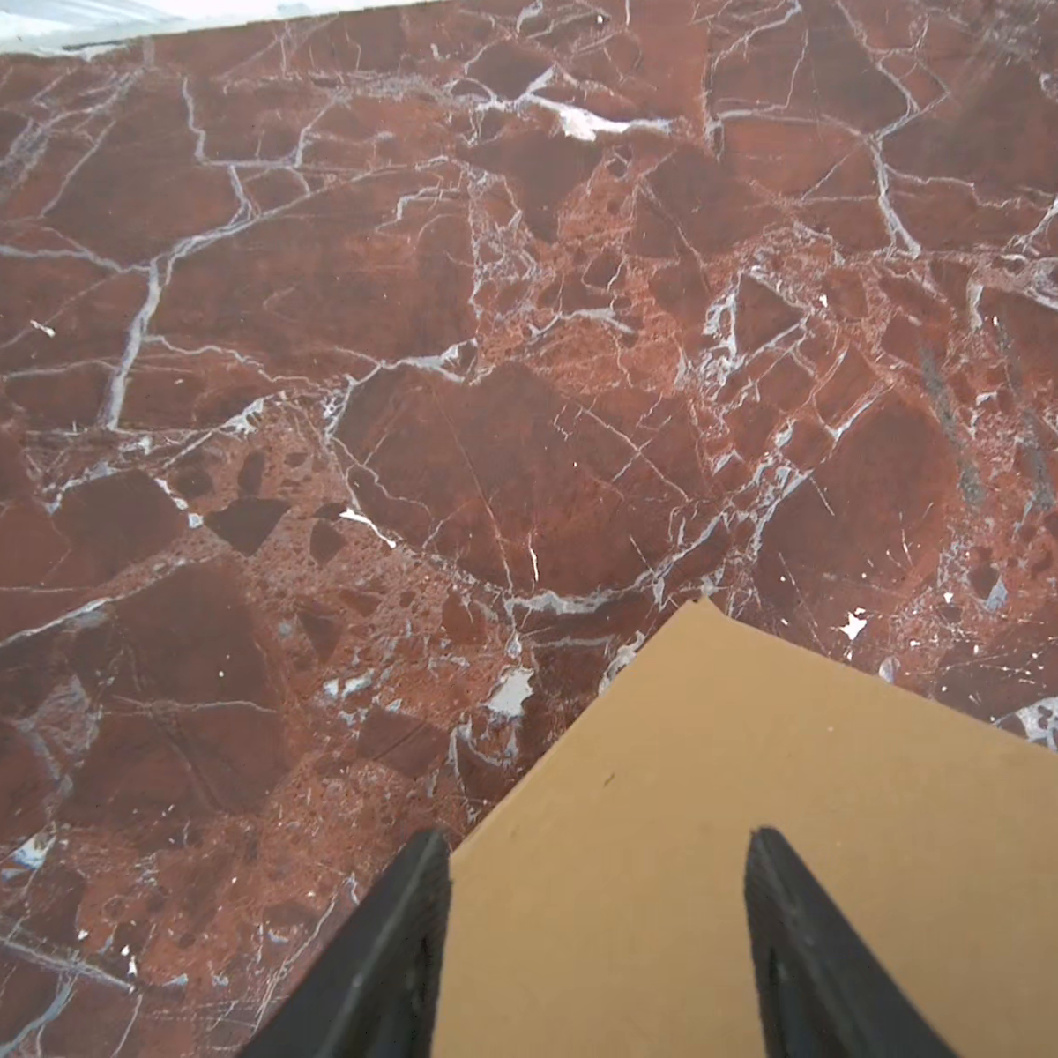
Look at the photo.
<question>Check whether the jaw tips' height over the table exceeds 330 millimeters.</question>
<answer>No</answer>
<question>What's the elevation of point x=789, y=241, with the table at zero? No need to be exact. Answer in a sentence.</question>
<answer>It's 0 millimeters up.</answer>
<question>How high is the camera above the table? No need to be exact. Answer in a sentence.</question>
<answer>The camera is at 256 millimeters.</answer>
